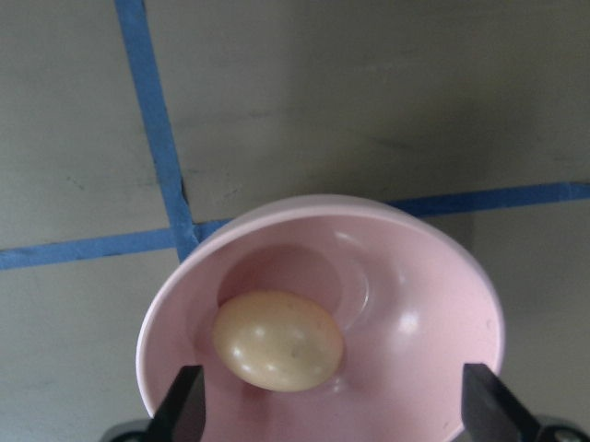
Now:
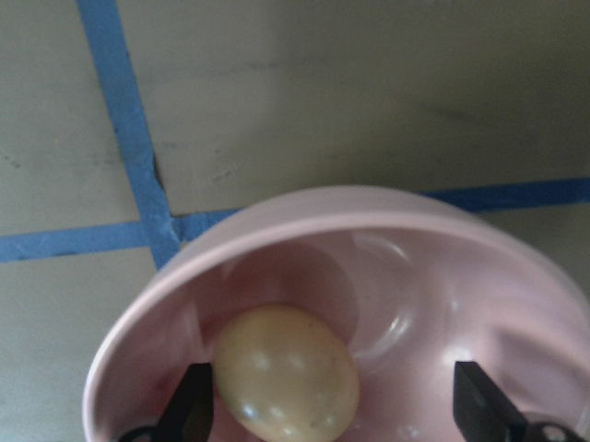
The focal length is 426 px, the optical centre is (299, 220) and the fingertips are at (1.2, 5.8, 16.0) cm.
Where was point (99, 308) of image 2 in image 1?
[135, 298]
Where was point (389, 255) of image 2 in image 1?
[354, 246]
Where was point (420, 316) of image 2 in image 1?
[381, 291]
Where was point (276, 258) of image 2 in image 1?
[270, 252]
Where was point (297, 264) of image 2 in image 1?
[287, 257]
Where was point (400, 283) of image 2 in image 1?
[364, 266]
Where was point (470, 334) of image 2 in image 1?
[417, 303]
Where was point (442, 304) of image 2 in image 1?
[394, 279]
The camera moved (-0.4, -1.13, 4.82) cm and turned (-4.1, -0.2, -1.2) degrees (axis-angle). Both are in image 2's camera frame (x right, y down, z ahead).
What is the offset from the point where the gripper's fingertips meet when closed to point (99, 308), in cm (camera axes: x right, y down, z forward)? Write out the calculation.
Same point in image 1: (135, 298)
Lens distortion: small
With the camera's turn undone = (135, 298) rotated by (4.1, 0.2, 1.2) degrees = (137, 263)
Shift in y = 263 - 308 = -45 px
Pixels from centre = 263 - 220 = 43 px
Depth = (focal length * move down - pixels from centre * move ahead) / shift = (426 * (-1.13) - 43 * 4.82) / (-45) = (-481.38 - 207.26) / (-45) = -688.64 / (-45) = 15.3 cm
Right of the camera = (x - centre x) * depth / focal length = (99 - 299) * 15.3 / 426 = -7.2 cm
Down from the camera = (y - centre y) * depth / focal length = (308 - 220) * 15.3 / 426 = 3.2 cm
Offset = (right, down, depth) - fingertips = (-7.2, 3.2, 15.3) - (1.2, 5.8, 16.0) = (-8.4, -2.6, -0.7) cm
Would closing now pinch that exact spot? no
